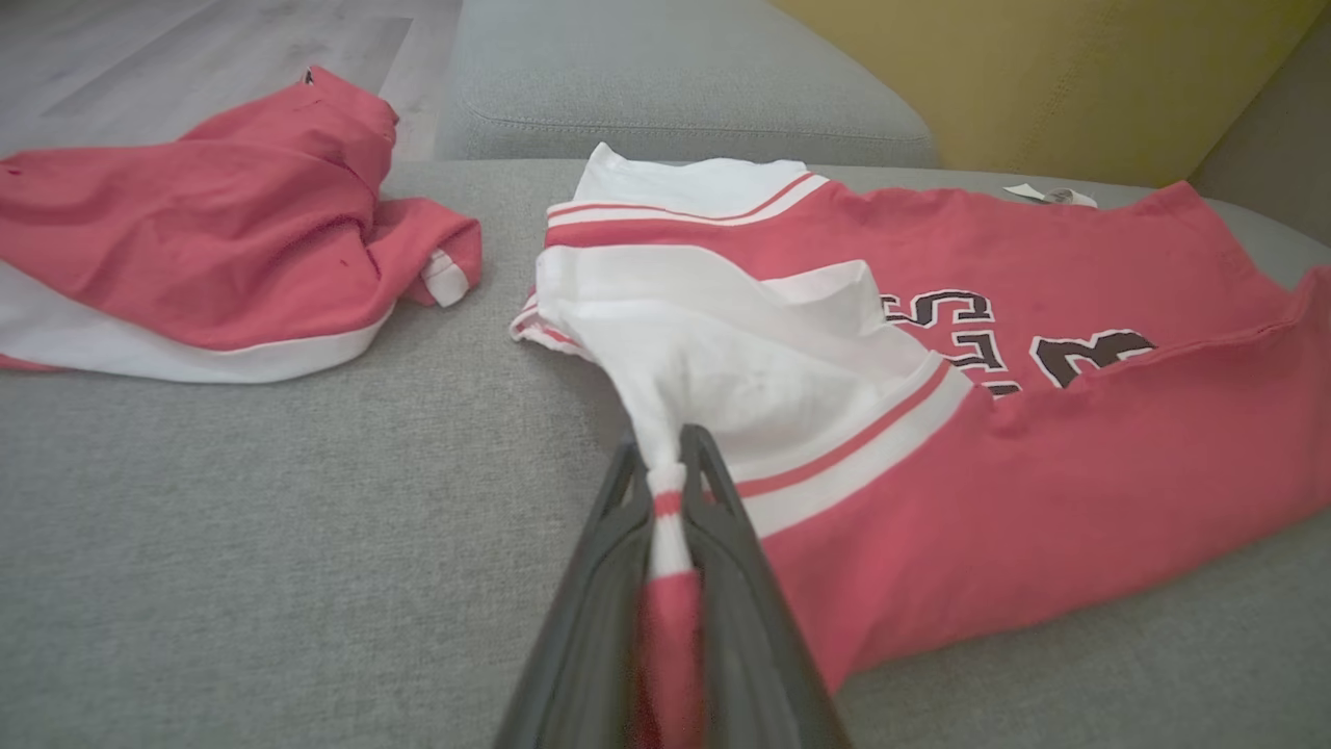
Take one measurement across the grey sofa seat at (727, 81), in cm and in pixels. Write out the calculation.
True size ≈ 52.5 cm
Edge pixels: (446, 76), (883, 84)
Size in the image = √((883 - 446)² + (84 - 76)²) = 437 px
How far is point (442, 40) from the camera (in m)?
1.648
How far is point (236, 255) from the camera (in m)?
0.175
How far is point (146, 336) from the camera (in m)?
0.170
